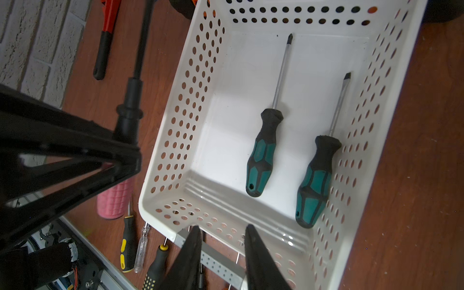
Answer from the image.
Projected onto the approach axis, the distance from the fingertips to the end screwdriver located at x=260, y=161 comes to 10.7cm.
Projected onto the approach axis, the distance from the fingertips to the yellow-and-black screwdriver located at x=128, y=246 comes to 11.9cm.
Centering the claw on the yellow-and-black screwdriver located at x=128, y=246 means moving it 16.6cm to the left and 19.6cm down.
In the photo, the end screwdriver located at x=260, y=161 is found to the right of the gripper.
